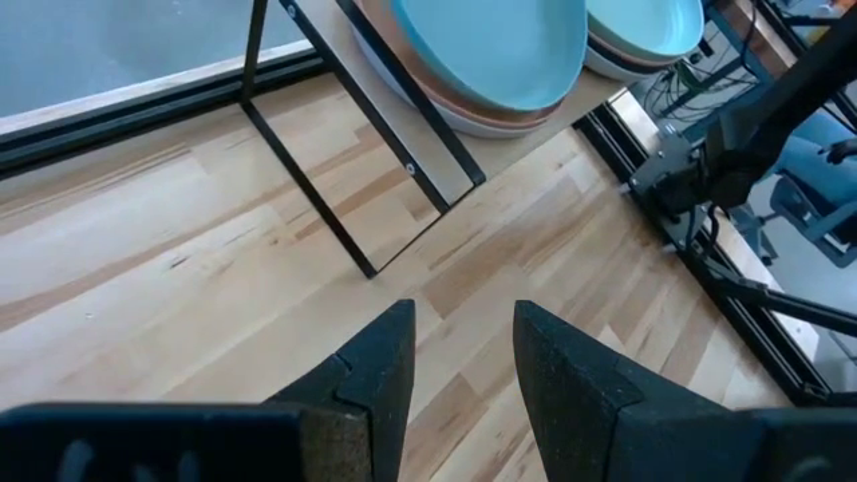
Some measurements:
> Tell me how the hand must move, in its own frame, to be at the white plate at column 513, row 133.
right by 46 mm, up by 25 mm, forward by 214 mm
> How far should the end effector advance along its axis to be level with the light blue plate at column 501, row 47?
about 253 mm
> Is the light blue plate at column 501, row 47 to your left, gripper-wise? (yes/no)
no
